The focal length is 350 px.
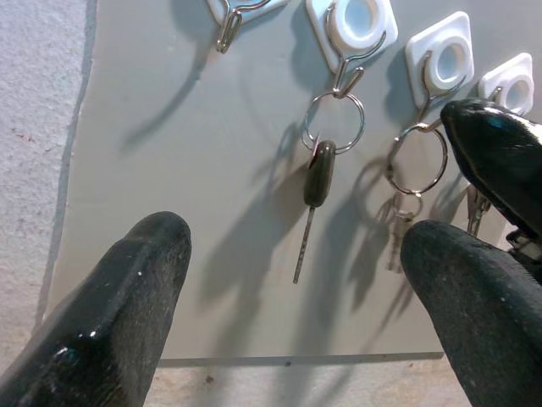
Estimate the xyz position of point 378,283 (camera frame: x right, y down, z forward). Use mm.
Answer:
(72, 55, 233)

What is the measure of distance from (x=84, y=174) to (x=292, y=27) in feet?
0.38

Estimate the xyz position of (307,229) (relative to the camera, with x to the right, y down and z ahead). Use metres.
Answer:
(0.019, 0.015, 0.191)

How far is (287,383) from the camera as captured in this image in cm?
23.3

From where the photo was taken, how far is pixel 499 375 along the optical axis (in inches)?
2.54

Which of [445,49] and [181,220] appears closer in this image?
[181,220]

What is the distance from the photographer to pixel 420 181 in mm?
217

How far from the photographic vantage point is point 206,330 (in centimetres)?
19.6

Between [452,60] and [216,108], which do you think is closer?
[216,108]

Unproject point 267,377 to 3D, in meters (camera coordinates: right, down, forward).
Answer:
(-0.004, 0.115, 0.225)

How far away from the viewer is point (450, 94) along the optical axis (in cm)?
20.2

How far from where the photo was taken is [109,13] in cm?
13.6

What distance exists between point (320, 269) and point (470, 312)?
0.14 meters

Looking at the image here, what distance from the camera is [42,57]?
13.3cm

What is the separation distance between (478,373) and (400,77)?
0.16 m

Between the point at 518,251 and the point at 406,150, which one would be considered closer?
the point at 518,251

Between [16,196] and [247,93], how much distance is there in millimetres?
110

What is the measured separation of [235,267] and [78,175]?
3.54 inches

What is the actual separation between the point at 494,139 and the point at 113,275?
15.7 centimetres

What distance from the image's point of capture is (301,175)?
186 millimetres

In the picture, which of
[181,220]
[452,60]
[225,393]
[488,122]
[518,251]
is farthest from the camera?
[225,393]

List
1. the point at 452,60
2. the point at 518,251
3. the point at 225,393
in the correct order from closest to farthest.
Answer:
the point at 518,251
the point at 452,60
the point at 225,393

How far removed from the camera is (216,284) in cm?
18.9
